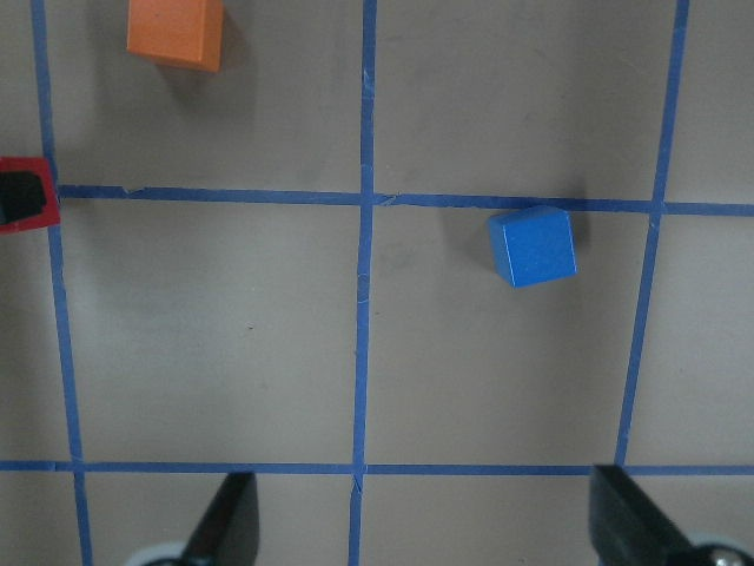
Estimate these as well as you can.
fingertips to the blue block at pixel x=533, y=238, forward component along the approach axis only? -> 0.24 m
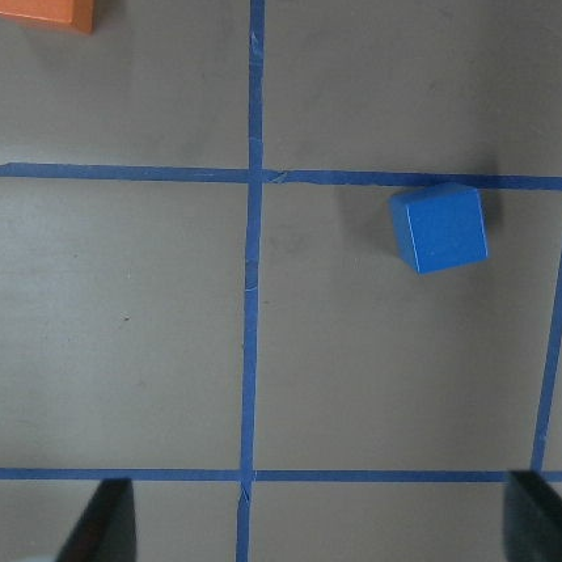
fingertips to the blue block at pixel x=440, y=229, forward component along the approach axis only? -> 0.25 m
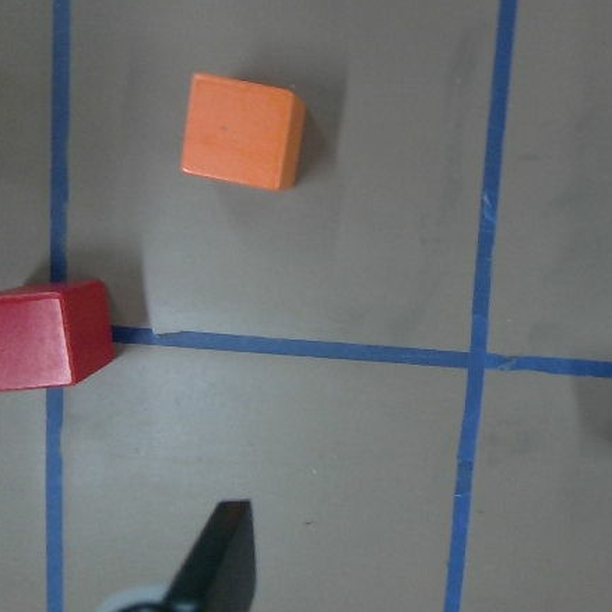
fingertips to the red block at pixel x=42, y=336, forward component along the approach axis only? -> 0.17 m
